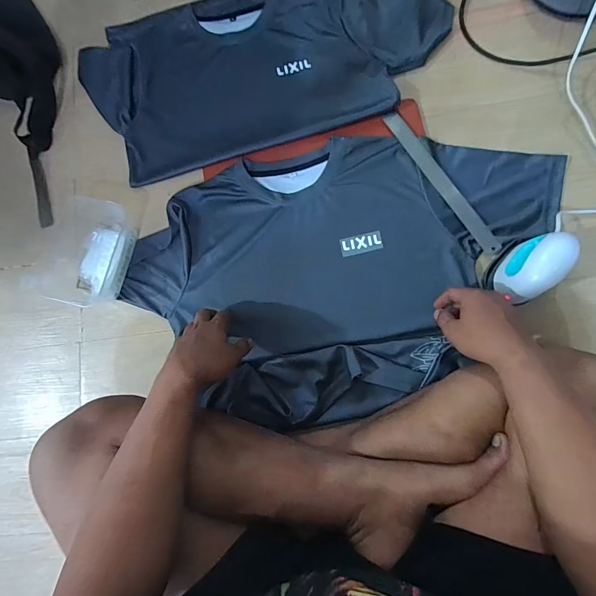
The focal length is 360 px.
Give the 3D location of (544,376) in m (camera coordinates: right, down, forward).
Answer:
(0.253, 0.080, 0.387)

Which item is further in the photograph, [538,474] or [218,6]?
[218,6]

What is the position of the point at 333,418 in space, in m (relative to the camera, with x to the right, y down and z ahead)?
(0.053, 0.182, 0.565)

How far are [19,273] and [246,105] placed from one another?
0.518m

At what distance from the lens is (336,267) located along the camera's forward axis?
0.591 m

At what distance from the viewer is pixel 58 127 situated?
66.1 centimetres

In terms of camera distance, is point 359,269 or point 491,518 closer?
point 491,518

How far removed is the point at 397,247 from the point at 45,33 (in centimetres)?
77.6

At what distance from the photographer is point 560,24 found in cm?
60.5

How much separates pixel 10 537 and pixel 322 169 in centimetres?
87.6

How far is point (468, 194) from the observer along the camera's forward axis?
58.0 centimetres

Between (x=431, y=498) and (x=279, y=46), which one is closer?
(x=431, y=498)

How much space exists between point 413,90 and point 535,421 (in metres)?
0.530

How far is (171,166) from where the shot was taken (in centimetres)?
63.7

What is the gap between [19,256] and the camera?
2.122 feet

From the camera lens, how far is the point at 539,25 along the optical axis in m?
0.608

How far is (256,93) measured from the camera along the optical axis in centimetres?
63.7

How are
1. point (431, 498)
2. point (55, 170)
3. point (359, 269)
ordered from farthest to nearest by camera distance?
point (55, 170) → point (359, 269) → point (431, 498)

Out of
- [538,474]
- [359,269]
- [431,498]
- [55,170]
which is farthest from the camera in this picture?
[55,170]

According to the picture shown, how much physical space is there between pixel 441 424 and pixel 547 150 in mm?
463

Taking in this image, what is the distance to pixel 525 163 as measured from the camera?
0.580 metres

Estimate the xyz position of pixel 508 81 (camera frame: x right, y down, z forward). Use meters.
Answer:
(0.352, -0.365, 0.606)

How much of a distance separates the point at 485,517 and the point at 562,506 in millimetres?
87
